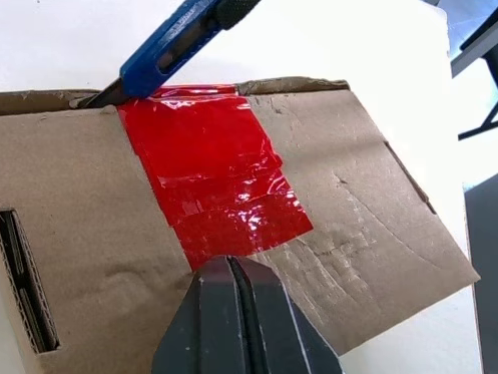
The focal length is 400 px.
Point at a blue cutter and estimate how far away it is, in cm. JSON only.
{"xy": [199, 18], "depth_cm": 11.5}
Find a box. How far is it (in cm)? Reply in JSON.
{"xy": [91, 263], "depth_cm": 9.3}
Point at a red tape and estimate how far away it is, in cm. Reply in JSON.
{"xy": [228, 203], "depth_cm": 11.7}
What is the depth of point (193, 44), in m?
0.122
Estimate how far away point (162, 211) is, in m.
0.108
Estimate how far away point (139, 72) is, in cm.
12.1
